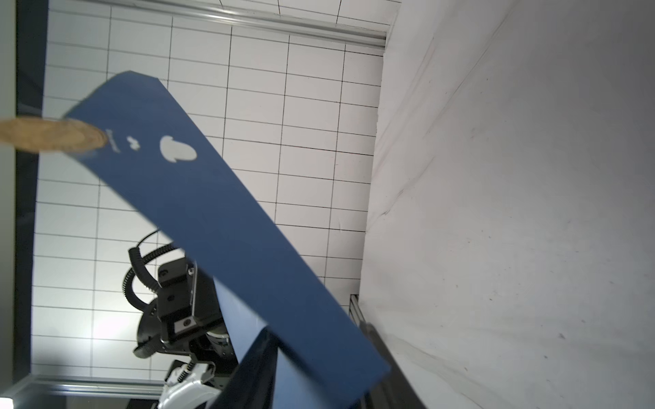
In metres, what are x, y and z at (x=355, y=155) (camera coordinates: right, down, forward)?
(0.112, -0.142, 0.707)

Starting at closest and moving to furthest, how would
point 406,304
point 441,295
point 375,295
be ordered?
point 441,295 < point 406,304 < point 375,295

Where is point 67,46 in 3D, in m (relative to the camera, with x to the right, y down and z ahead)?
(-0.704, -0.415, 0.640)

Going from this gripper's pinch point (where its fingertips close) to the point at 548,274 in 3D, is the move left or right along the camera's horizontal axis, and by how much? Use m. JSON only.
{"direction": "right", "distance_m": 0.167}

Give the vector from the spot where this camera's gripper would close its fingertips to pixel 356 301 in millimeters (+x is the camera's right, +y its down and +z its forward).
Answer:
(114, 222, 596)

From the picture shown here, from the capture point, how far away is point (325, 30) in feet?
2.168

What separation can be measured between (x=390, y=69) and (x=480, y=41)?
1.095 feet

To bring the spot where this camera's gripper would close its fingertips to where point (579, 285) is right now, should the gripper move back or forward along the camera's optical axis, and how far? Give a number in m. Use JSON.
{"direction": "forward", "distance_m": 0.053}

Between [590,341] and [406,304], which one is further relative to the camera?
[406,304]

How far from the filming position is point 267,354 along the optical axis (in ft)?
0.250

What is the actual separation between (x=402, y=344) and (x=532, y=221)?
0.285 m

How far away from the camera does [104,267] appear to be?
0.654 metres

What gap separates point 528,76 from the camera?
0.643 ft

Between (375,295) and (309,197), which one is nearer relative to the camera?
(375,295)

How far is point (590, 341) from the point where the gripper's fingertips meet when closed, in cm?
17.4

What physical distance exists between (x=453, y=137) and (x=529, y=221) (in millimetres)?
140

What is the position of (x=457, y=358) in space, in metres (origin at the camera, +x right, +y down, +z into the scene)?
(0.152, 0.157, 0.250)

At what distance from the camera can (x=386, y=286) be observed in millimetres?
466

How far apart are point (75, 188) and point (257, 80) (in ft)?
1.911

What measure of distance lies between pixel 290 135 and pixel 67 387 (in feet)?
3.069

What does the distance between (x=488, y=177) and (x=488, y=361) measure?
162 millimetres

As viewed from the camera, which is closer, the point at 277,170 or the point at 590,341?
the point at 590,341

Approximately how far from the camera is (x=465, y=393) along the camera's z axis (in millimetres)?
235

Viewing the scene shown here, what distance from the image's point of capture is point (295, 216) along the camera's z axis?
71.1 cm

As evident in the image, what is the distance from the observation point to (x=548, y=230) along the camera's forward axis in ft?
0.554

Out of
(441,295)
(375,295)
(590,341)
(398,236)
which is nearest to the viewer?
(590,341)

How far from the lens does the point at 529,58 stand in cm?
19.6
